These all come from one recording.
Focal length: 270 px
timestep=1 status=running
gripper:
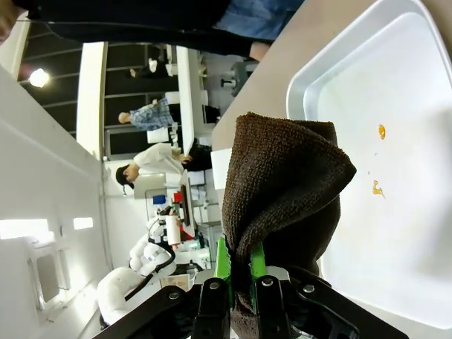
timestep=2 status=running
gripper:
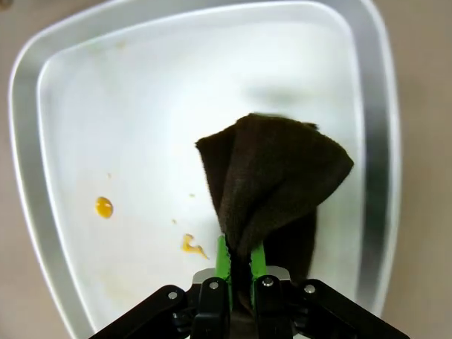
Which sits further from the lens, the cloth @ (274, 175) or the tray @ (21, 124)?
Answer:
the tray
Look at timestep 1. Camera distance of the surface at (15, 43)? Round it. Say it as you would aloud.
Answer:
one hundred twenty-three inches
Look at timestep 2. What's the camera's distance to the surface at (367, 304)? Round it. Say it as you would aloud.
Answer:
seven inches
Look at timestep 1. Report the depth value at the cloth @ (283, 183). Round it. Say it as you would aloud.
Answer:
five inches
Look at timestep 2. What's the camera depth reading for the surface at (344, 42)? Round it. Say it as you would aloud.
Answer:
six inches
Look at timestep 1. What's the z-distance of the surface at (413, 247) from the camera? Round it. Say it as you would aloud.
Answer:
nine inches
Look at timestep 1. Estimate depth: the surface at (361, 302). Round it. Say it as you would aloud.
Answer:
twelve inches
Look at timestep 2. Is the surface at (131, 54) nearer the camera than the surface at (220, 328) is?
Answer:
no
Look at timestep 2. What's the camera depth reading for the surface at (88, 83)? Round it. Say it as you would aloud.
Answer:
seven inches
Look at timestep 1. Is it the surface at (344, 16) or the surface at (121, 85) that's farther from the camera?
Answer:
the surface at (121, 85)
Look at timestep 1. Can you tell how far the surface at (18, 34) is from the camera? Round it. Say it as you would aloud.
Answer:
one hundred twenty-four inches
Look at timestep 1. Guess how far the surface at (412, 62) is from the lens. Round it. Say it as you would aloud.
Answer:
eight inches
